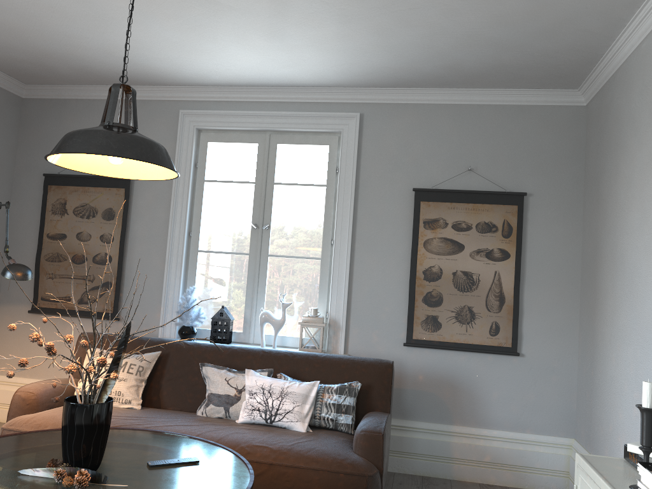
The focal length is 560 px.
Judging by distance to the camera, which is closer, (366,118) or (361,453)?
(361,453)

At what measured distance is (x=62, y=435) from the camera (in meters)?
2.12

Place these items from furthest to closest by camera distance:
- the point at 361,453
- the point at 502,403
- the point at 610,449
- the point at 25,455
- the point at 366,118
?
the point at 366,118 > the point at 502,403 > the point at 610,449 > the point at 361,453 > the point at 25,455

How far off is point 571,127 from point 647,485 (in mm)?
3061

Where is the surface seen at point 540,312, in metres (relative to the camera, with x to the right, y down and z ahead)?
(1.48, 0.50, 3.91)

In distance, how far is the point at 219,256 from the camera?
4386mm

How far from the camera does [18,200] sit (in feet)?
15.3

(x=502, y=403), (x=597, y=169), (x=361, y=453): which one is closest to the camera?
(x=361, y=453)

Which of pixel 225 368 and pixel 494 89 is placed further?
pixel 494 89

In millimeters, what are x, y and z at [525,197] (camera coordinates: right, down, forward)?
(1411, -310, 3993)

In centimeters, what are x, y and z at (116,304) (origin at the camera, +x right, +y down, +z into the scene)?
(-163, 50, 440)

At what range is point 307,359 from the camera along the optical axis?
3.56 m

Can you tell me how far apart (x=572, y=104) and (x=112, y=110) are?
317 centimetres

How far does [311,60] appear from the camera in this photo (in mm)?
3740

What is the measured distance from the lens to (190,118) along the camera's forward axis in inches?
176

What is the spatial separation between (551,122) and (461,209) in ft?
2.91

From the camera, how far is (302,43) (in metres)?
3.49

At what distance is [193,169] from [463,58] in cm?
220

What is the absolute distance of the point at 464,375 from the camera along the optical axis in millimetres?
3955

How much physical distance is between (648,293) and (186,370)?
8.78 ft

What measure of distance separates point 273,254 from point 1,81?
257cm

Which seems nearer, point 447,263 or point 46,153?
point 447,263

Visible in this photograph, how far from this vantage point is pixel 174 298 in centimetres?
435
